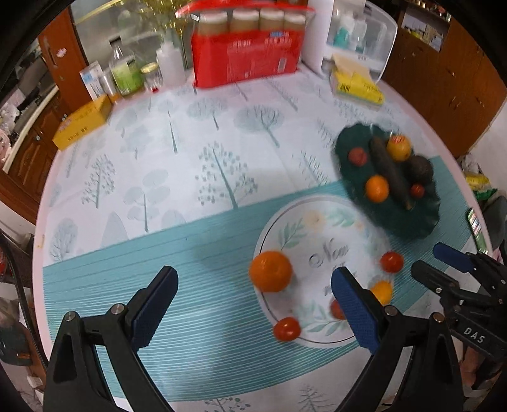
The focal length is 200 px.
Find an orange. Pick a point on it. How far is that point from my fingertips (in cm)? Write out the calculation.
Where the fingertips would meet: at (252, 265), depth: about 13.1 cm
Orange: at (270, 271), depth: about 18.5 cm
Ahead = object depth - fingertip depth = 18.5 - 13.1 = 5.4 cm
Right of the fingertips: about 1.8 cm
Down from the fingertips: about 2.0 cm
Distance = sqrt(ahead^2 + right^2 + down^2) = sqrt(5.4^2 + 1.8^2 + 2.0^2) = 6.0 cm
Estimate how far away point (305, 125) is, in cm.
32.9
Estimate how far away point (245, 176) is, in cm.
27.4
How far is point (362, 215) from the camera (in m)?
0.253
